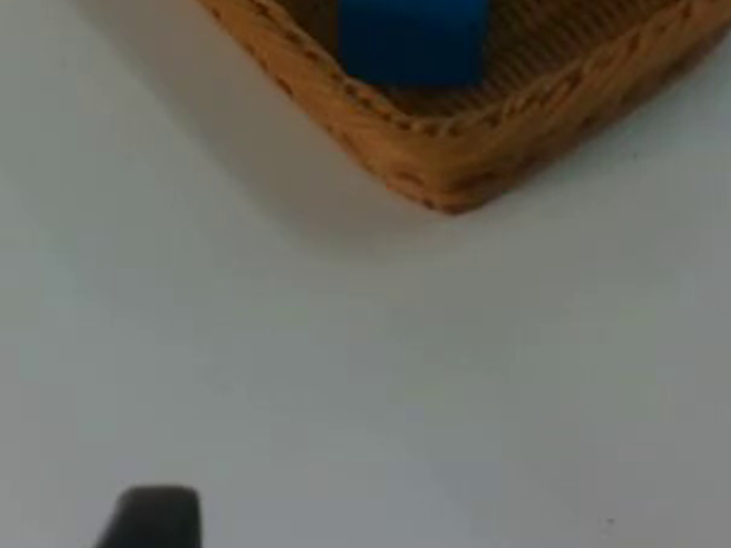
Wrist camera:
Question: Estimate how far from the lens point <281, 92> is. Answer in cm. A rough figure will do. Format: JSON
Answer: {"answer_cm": 53}

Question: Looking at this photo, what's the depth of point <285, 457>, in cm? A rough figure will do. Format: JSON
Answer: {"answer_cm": 45}

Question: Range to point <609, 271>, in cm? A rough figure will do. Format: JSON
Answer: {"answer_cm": 49}

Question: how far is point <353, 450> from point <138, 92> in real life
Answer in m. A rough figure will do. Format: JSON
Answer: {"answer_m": 0.17}

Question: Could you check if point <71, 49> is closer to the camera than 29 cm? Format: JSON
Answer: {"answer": false}

